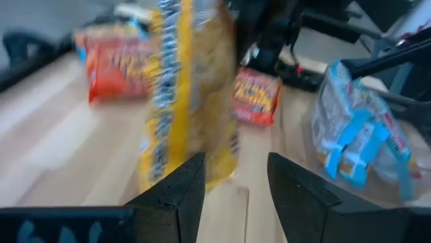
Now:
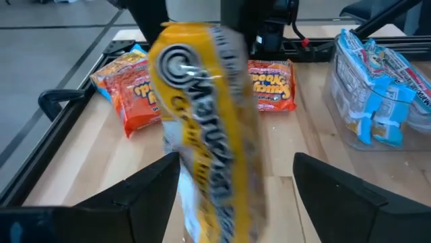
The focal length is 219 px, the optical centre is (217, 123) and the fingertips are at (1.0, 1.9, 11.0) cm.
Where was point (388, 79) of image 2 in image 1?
[367, 113]
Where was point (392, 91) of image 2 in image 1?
[368, 128]
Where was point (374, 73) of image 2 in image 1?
[355, 106]
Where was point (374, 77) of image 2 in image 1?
[354, 109]
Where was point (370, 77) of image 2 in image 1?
[351, 108]
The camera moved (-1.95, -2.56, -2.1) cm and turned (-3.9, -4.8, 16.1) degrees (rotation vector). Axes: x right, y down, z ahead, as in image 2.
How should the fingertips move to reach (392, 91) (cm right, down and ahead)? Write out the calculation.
Same point in image 1: (368, 128)
Lens distortion: small
Corrected for the turn = (368, 128) rotated by (3.9, 4.8, -16.1) degrees = (391, 65)
Shift in y = 65 - 91 = -26 px
Pixels from centre = 65 - 123 = -58 px
Depth = (focal length * move down - pixels from centre * move ahead) / shift = (219 * (-2.56) - (-58) * (-2.1)) / (-26) = (-560.64 - 121.8) / (-26) = -682.44 / (-26) = 26.2 cm
Right of the camera ≈ 21.3 cm
Down from the camera ≈ -3.9 cm
From the fingertips = (right, down, depth) - fingertips = (21.3, -3.9, 26.2) - (1.0, 1.9, 11.0) = (20.3, -5.8, 15.2) cm
Between the fingers? no
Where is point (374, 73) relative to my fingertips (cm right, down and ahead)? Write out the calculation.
Same point in image 1: (355, 106)
Lens distortion: small
Corrected for the turn = (355, 106) rotated by (3.9, 4.8, -16.1) degrees = (371, 46)
Shift in y = 46 - 73 = -27 px
Pixels from centre = 46 - 123 = -77 px
Depth = (focal length * move down - pixels from centre * move ahead) / shift = (219 * (-2.56) - (-77) * (-2.1)) / (-27) = (-560.64 - 161.7) / (-27) = -722.34 / (-27) = 26.8 cm
Right of the camera ≈ 19.5 cm
Down from the camera ≈ -6.2 cm
From the fingertips = (right, down, depth) - fingertips = (19.5, -6.2, 26.8) - (1.0, 1.9, 11.0) = (18.5, -8.1, 15.8) cm
Between the fingers? no
